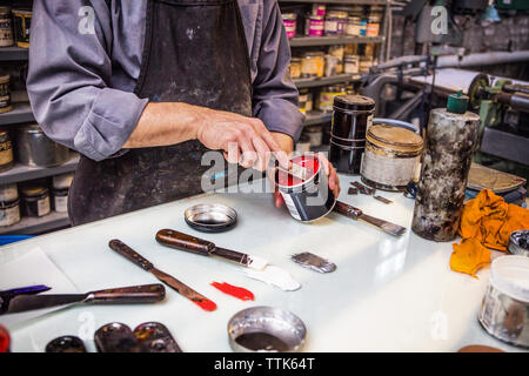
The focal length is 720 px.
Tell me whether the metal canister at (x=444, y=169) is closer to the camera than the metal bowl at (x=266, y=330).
no
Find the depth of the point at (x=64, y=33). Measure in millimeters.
around 1276 mm
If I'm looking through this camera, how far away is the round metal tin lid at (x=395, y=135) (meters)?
around 1.502 m
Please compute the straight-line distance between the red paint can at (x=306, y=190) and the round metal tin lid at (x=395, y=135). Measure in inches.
around 12.6 in
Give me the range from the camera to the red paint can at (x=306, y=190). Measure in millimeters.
around 1280 mm
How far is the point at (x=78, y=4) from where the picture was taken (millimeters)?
around 1272 mm
